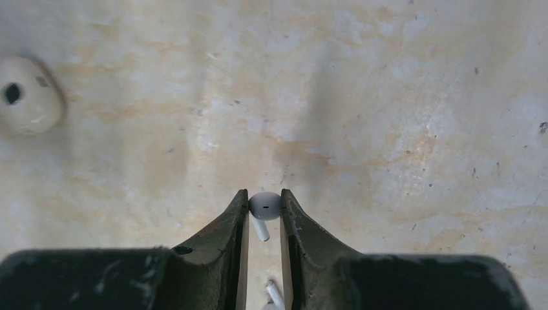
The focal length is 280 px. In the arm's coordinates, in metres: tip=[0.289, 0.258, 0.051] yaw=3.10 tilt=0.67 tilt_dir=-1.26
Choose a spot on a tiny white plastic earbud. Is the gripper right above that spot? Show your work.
Tiny white plastic earbud: at (31, 106)
Spot straight below the gripper: (266, 195)
Offset right in the picture ~ -0.181 m
Offset up in the picture ~ 0.041 m
Picture right, in the arm's axes = (cos(yaw), sin(yaw)) = (cos(3.10), sin(3.10)) = (-0.999, 0.042)
Picture up, in the arm's axes = (-sin(yaw), cos(yaw)) = (-0.042, -0.999)
Move = offset right * picture right + offset up * picture up = -0.181 * (-0.999, 0.042) + 0.041 * (-0.042, -0.999) = (0.179, -0.049) m
New position = tip + move = (0.289, 0.258) + (0.179, -0.049) = (0.468, 0.209) m
Length of the move = sqrt(0.179**2 + (-0.049)**2) = 0.186 m
Lined up (within 0.02 m)? 0.186 >= 0.02, so no
